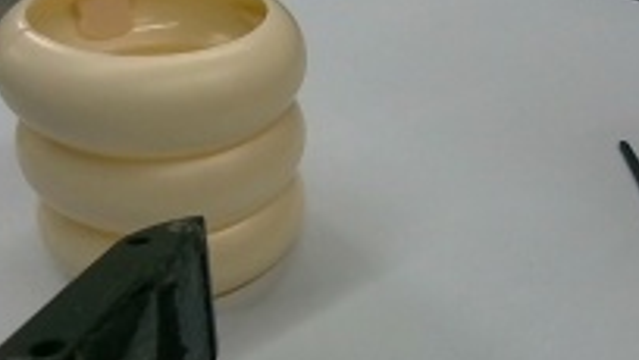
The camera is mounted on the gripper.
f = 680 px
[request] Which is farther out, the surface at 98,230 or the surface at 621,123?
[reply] The surface at 621,123
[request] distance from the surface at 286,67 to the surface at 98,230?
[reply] 3.3 in
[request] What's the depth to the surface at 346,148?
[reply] 14.1 in
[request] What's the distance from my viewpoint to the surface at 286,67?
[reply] 9.3 in
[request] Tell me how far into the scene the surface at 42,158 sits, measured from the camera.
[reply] 9.2 in
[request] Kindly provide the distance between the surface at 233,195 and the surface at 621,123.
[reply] 10.3 in
